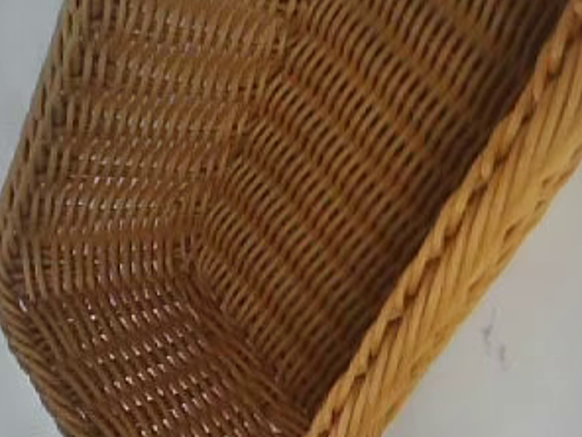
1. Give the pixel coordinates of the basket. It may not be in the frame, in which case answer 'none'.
(x=567, y=73)
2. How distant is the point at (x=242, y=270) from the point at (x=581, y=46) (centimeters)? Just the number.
22.8
